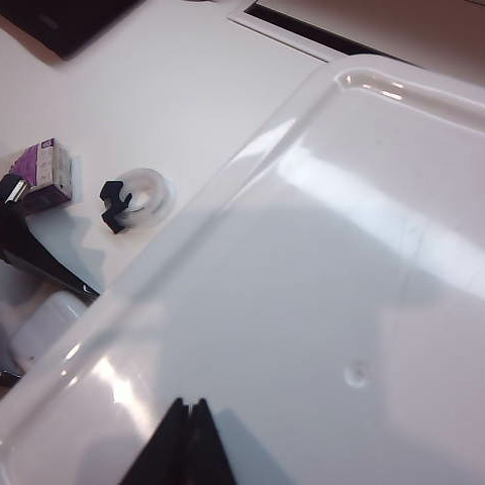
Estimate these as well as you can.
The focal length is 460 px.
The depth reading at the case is 30.7 cm.
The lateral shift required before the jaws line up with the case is 12.2 cm to the left.
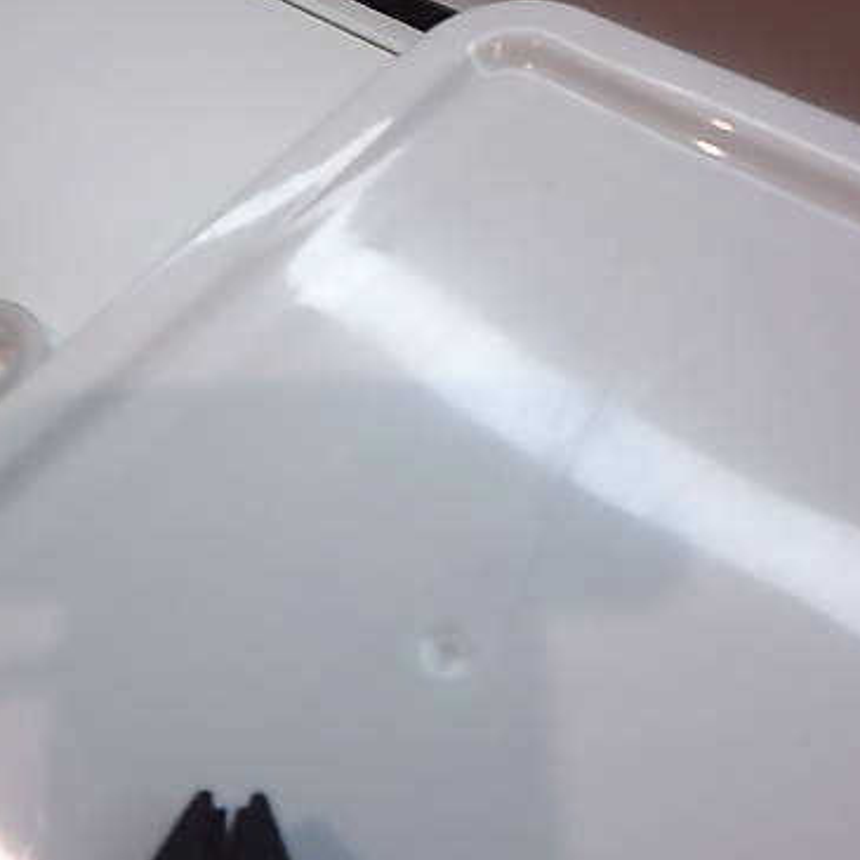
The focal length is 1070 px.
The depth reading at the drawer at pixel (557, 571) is 27.0 cm.
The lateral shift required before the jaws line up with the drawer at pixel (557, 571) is 6.2 cm to the right.
